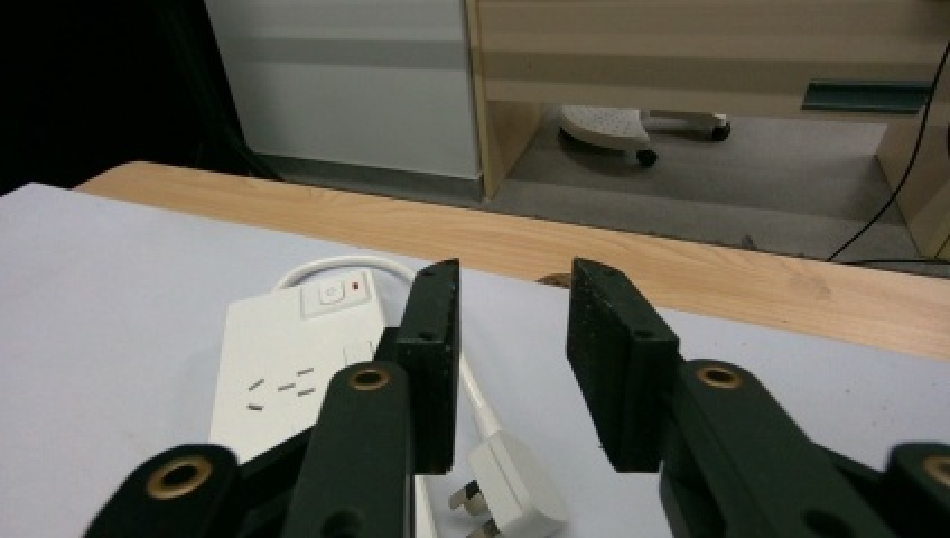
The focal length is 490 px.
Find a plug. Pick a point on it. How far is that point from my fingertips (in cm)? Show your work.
Where the fingertips would meet: pixel (512, 297), depth ≈ 11.2 cm
Plug: pixel (509, 492), depth ≈ 17.1 cm
Ahead = object depth − fingertip depth = 17.1 − 11.2 = 5.9 cm
Right of the fingertips ≈ 0.4 cm
Down from the fingertips ≈ 7.2 cm
Total distance = √(ahead² + right² + down²) = √(5.9² + 0.4² + 7.2²) = 9.3 cm
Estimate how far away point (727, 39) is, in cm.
110.9
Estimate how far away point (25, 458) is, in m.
0.240
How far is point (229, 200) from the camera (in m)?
0.471
